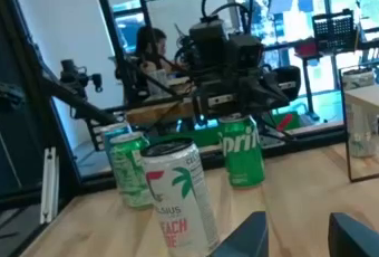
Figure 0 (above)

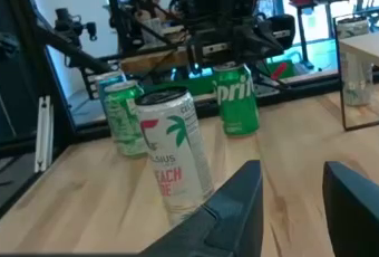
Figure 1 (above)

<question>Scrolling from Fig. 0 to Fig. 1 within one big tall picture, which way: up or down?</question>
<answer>Down</answer>
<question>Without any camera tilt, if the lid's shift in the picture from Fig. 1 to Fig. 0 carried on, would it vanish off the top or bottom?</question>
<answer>Bottom</answer>
